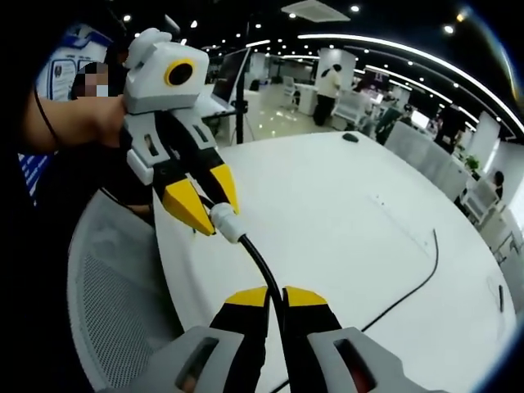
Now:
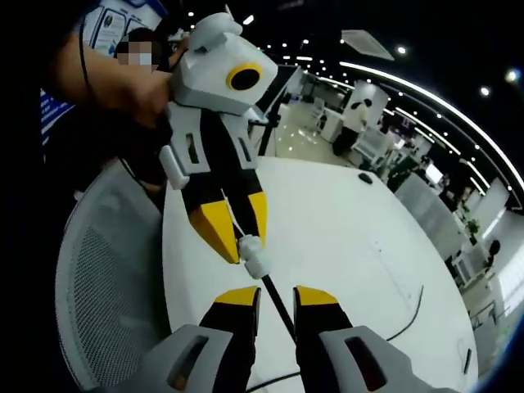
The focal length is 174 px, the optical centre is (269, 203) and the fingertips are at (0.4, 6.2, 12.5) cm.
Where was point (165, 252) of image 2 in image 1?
[165, 261]
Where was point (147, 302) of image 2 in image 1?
[159, 314]
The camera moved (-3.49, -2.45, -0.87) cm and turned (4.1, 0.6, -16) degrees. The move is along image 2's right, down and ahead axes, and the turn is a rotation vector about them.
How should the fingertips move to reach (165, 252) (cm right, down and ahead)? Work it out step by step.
Match in image 1: (165, 261)
Lens distortion: too large to triangulate
Depth ≈ 28.5 cm
Right of the camera ≈ -20.2 cm
Down from the camera ≈ 9.5 cm
Offset = (right, down, depth) − fingertips = (-20.2, 9.5, 28.5) − (0.4, 6.2, 12.5) = (-20.6, 3.3, 16.0) cm
Is that point where the fingertips would close? no
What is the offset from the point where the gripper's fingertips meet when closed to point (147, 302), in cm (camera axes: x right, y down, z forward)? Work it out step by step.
Match in image 1: (159, 314)
Lens distortion: too large to triangulate
Depth ≈ 20.1 cm
Right of the camera ≈ -20.4 cm
Down from the camera ≈ 16.5 cm
Offset = (right, down, depth) − fingertips = (-20.4, 16.5, 20.1) − (0.4, 6.2, 12.5) = (-20.8, 10.3, 7.6) cm
Is that point where the fingertips would close? no
